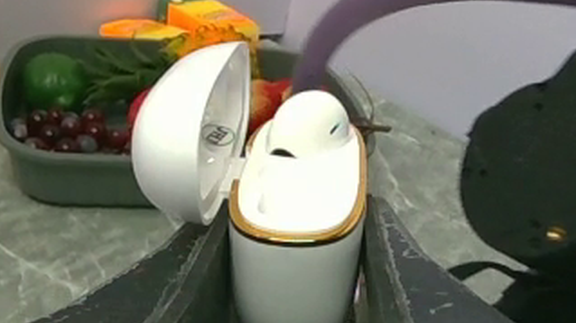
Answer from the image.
Distance, the white earbud @ (309, 125) to the charging case @ (297, 210)? -> 2.2 cm
Give your best guess for how wide the white earbud is. -> 1.5 cm
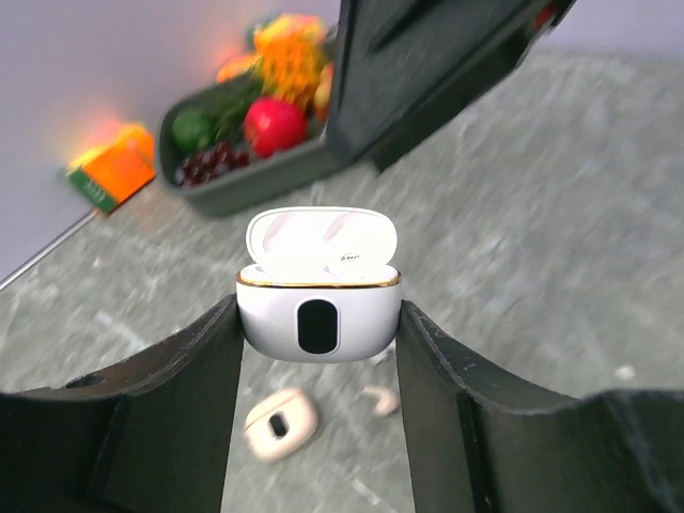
Distance, the beige earbud @ (388, 401) to the charging case @ (319, 296)? -> 21.3 cm
Give your best guess for how wide the charging case is. -> 5.1 cm
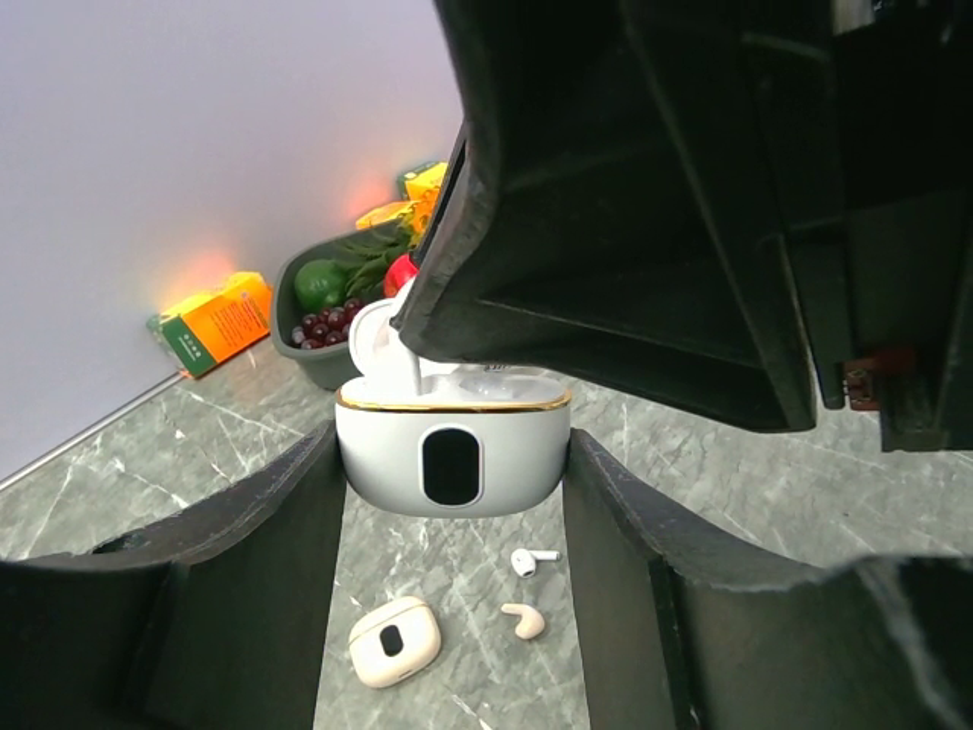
Distance, the charging case @ (441, 440) to the beige earbud @ (532, 624)? -> 26.5 cm
Give your best guess for how wide the beige case @ (393, 642) is. -> 5.3 cm
